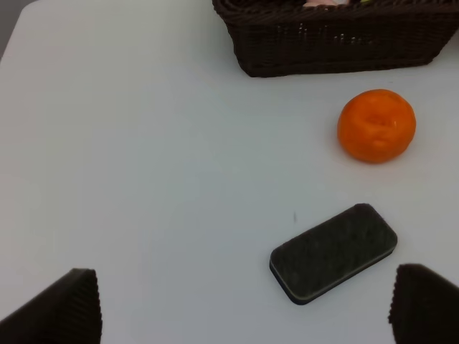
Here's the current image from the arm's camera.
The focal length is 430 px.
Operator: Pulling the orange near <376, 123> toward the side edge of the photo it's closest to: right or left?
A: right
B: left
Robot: A
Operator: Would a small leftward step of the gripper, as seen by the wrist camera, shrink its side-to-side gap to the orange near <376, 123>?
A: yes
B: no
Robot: B
